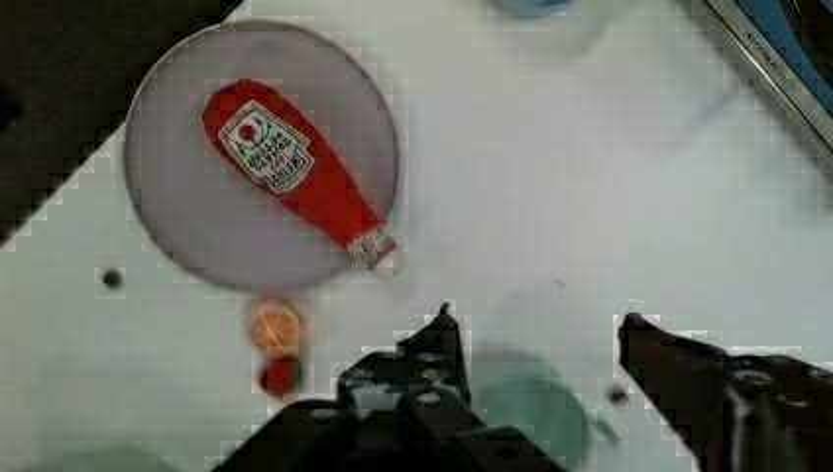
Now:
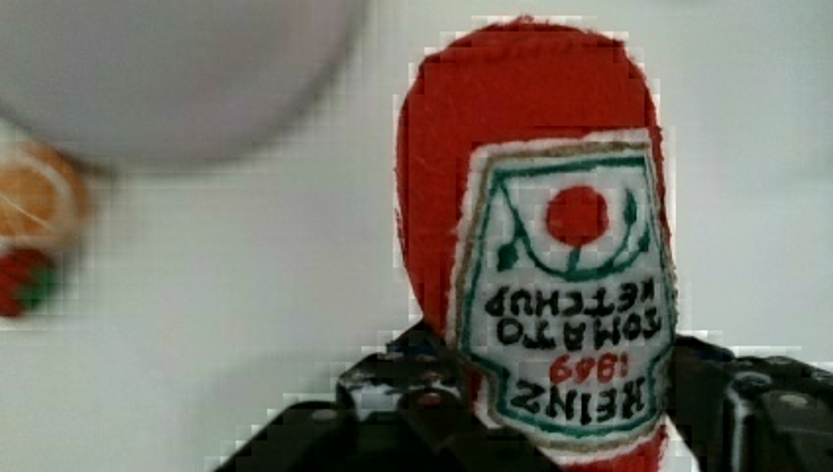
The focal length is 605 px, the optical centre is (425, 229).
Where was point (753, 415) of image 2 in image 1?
on the gripper
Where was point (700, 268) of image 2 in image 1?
[515, 168]
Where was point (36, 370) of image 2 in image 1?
[198, 377]
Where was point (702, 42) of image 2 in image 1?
[468, 47]
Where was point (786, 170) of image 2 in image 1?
[539, 97]
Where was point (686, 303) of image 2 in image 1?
[516, 190]
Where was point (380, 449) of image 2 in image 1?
on the gripper
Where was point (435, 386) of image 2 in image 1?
on the gripper
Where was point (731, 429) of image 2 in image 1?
on the gripper
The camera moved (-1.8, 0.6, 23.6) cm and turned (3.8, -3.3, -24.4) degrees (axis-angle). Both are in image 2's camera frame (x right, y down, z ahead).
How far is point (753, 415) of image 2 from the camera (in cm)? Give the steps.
Match in image 1: it moves with the camera, so can't triangulate
Estimated depth: about 11.3 cm
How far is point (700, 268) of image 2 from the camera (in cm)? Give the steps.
Match in image 1: (515, 168)
Lens distortion: small
Corrected for the turn = (515, 168) rotated by (-3.8, 3.3, 24.4) degrees = (559, 257)
Parallax in x = 559 - 700 = -141 px
Pixels from centre = 559 - 425 = 134 px
Depth = (focal length * move right - pixels from centre * move ahead) / parallax = (605 * (-1.8) - 134 * 23.6) / (-141) = (-1089 - 3162.4) / (-141) = -4251.4 / (-141) = 30.2 cm
